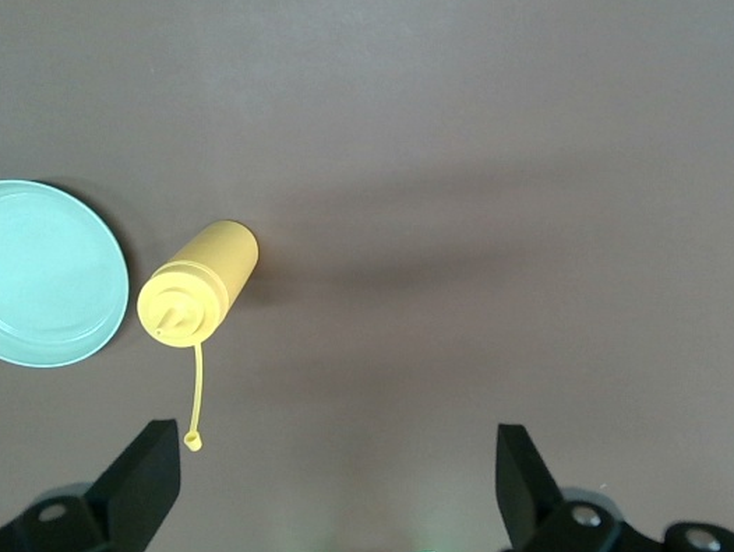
Which way is the yellow squeeze bottle, left or right of the gripper jaws?
For the yellow squeeze bottle, it's left.
What advance is still needed to bring the fingertips level with the yellow squeeze bottle?
Roughly 23.5 centimeters ahead of the tips.
